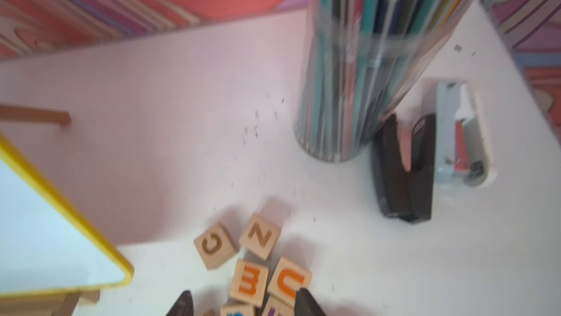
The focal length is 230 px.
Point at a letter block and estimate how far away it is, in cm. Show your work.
Location: (251, 273)
Endpoints: (233, 278), (266, 287)
Size in the image = √((266 − 233)² + (287 − 278)²) = 34 px
Real size ≈ 3.0 cm
Depth = focal length × real size ÷ size in the image = 230 × 3.0 ÷ 34 = 20.3 cm
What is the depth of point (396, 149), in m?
0.220
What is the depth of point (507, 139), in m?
0.243
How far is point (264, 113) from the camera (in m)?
0.289
